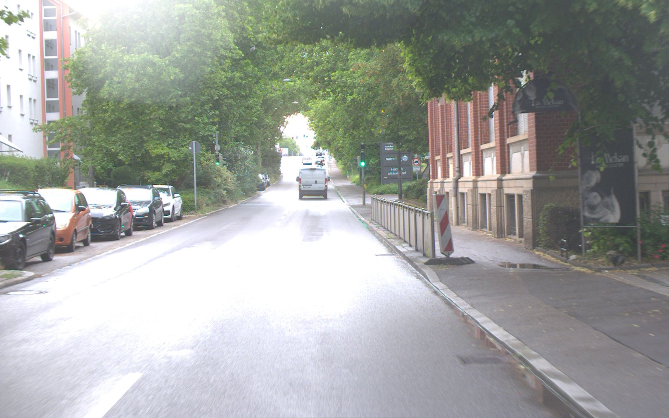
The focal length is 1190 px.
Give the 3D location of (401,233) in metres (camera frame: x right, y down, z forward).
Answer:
(1.88, 0.79, 32.62)

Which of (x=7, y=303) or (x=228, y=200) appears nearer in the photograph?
(x=7, y=303)

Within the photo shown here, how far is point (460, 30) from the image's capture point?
18.0m

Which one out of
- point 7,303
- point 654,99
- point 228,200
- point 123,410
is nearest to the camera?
point 123,410

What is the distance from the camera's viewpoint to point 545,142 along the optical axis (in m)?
23.2

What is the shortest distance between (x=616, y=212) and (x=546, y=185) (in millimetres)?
3930

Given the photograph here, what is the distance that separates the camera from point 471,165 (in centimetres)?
3623

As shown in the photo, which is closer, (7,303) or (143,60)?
(7,303)

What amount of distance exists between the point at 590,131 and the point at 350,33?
4236 millimetres

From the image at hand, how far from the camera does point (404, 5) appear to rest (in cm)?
1702

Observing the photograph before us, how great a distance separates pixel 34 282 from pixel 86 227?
10.1m

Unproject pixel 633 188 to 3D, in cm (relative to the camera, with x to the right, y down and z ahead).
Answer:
(471, -26, 1862)

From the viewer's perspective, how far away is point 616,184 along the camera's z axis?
19.0 meters

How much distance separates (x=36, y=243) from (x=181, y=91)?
96.1 feet

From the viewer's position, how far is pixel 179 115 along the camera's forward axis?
5458 centimetres

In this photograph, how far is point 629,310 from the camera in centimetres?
1322

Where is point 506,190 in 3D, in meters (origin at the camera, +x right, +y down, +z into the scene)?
(4.03, -0.32, 27.60)

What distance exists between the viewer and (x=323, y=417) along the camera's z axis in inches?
322

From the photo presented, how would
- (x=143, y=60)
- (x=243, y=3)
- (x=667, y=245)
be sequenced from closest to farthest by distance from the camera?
1. (x=667, y=245)
2. (x=143, y=60)
3. (x=243, y=3)

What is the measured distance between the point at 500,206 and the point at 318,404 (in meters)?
22.0

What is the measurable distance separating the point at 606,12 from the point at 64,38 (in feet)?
214

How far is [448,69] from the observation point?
2103 cm

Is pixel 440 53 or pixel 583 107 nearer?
pixel 583 107
